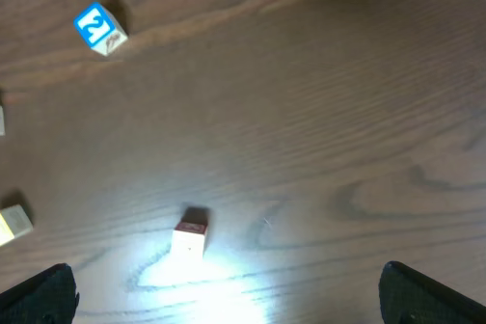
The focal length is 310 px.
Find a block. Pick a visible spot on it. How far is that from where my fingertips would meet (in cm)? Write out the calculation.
Where the fingertips would meet: at (222, 287), depth ≈ 9.5 cm
Block: at (97, 27), depth ≈ 27.4 cm
Forward = object depth - fingertip depth = 27.4 - 9.5 = 17.9 cm
Right of the fingertips ≈ -11.0 cm
Down from the fingertips ≈ -16.2 cm
Straight-line distance = sqrt(forward^2 + right^2 + down^2) = sqrt(17.9^2 + (-11.0)^2 + (-16.2)^2) = 26.5 cm
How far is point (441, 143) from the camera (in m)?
0.293
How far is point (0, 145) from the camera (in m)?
0.330
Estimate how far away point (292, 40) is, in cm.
29.1
